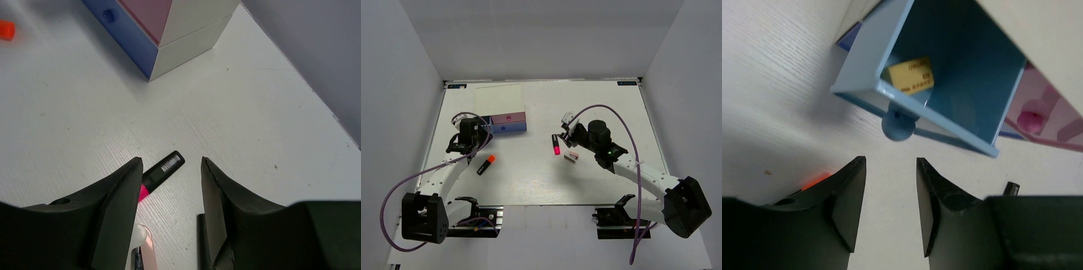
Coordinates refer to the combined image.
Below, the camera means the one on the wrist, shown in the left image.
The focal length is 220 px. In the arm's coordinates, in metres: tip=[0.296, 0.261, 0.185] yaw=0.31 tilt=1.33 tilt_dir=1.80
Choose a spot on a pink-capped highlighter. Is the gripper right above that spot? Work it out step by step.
Pink-capped highlighter: at (161, 170)
Going straight down, the gripper lands at: (137, 200)
Error right in the picture ≈ 0.026 m
Error up in the picture ≈ 0.040 m
Picture right, in the arm's axes = (cos(yaw), sin(yaw)) = (cos(0.31), sin(0.31)) = (0.952, 0.305)
Picture up, in the arm's axes = (-sin(yaw), cos(yaw)) = (-0.305, 0.952)
Move = error right × picture right + error up × picture up = 0.026 × (0.952, 0.305) + 0.040 × (-0.305, 0.952) = (0.013, 0.046) m
Target = tip + move = (0.296, 0.261) + (0.013, 0.046) = (0.309, 0.307) m
Distance to move = √(0.013² + 0.046²) = 0.048 m
Lined up (within 0.02 m)? 0.048 ≥ 0.02, so no
